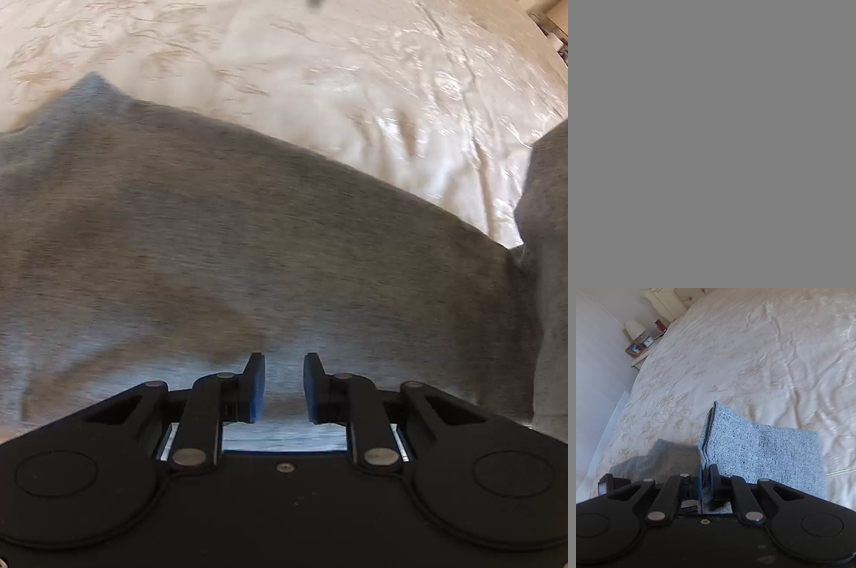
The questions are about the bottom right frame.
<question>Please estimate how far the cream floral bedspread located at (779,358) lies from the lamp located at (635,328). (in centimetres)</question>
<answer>About 181.1 centimetres, straight-line.</answer>
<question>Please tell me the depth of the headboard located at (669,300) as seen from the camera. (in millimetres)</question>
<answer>About 1329 millimetres.</answer>
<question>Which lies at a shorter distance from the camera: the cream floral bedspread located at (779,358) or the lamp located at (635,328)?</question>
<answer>The cream floral bedspread is closest.</answer>
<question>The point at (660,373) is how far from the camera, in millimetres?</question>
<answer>Approximately 847 millimetres.</answer>
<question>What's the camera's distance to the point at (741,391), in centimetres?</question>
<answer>That's 45.8 centimetres.</answer>
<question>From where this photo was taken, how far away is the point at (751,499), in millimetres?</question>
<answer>69 millimetres from the camera.</answer>
